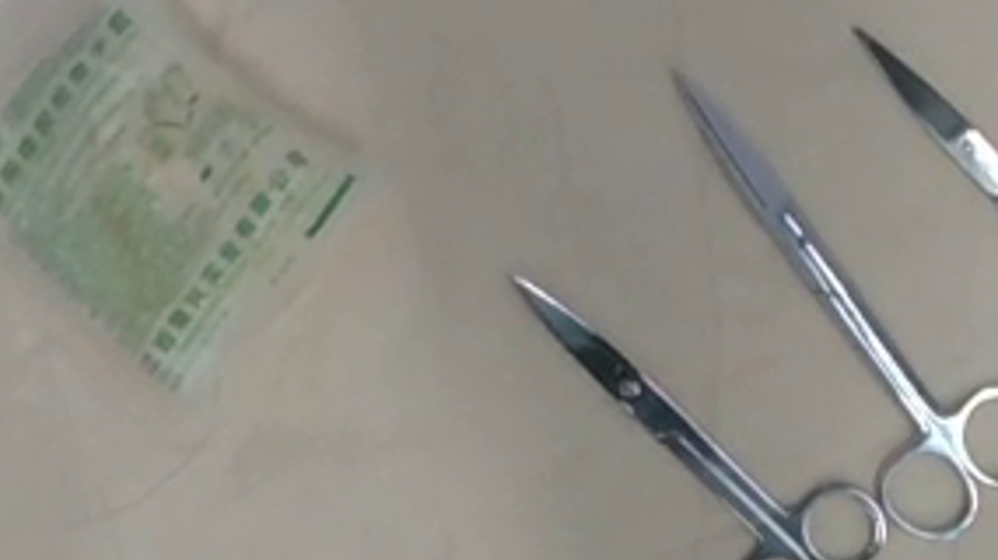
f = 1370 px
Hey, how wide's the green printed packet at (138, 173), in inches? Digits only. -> 3.5
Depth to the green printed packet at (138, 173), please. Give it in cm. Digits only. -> 35.6
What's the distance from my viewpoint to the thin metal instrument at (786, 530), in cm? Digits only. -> 41.1
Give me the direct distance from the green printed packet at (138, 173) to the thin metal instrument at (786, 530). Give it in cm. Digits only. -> 20.8
